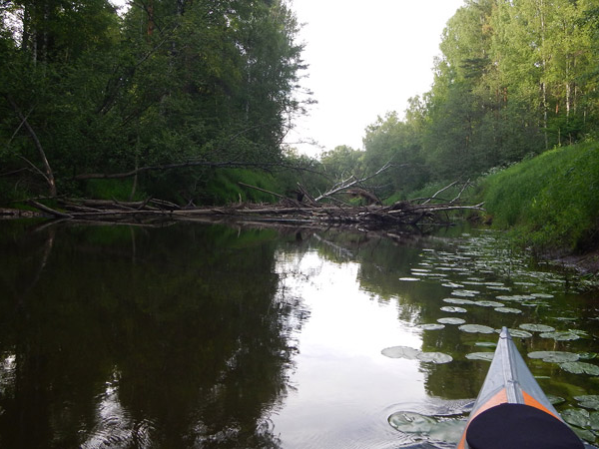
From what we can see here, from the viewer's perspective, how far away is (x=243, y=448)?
1.40 meters

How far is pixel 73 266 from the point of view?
4406 millimetres

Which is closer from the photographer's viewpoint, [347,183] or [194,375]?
[194,375]

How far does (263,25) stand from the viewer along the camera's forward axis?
750 inches

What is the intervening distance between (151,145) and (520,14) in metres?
24.3

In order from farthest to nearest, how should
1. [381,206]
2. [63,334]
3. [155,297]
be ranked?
1. [381,206]
2. [155,297]
3. [63,334]

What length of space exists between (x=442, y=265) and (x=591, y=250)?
1984mm

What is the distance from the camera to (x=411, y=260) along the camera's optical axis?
6.11m

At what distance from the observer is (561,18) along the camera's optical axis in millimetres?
22171

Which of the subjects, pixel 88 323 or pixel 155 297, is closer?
pixel 88 323

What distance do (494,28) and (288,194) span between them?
21790 mm

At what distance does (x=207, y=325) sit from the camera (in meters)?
2.74

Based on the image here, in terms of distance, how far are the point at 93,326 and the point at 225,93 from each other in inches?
650

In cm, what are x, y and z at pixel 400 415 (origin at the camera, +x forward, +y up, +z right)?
(167, -74, 39)

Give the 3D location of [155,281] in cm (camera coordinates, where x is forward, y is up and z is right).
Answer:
(395, -51, -127)

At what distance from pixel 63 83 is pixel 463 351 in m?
10.3

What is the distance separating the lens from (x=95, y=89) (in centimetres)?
1055

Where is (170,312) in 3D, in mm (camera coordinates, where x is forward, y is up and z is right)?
(2976, -591, -858)

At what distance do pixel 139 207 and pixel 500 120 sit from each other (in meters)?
20.3

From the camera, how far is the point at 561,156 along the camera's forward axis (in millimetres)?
11092

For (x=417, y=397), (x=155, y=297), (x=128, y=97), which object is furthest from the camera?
(x=128, y=97)

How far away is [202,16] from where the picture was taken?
1223 centimetres

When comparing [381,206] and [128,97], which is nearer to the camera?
[128,97]
